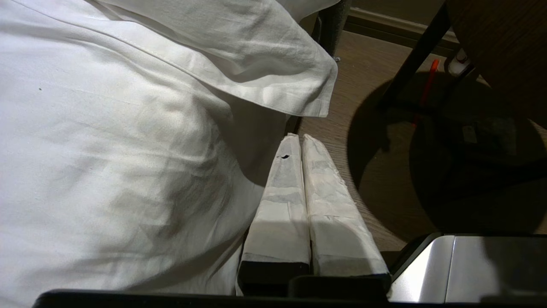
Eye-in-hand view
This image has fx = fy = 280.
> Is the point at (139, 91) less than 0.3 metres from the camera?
yes
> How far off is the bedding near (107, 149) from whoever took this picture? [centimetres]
14.9 centimetres
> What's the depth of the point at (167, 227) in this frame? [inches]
6.7 inches
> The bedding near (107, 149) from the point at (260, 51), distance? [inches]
4.2 inches
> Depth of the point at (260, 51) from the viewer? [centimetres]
17.9 centimetres
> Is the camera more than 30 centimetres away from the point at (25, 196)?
no
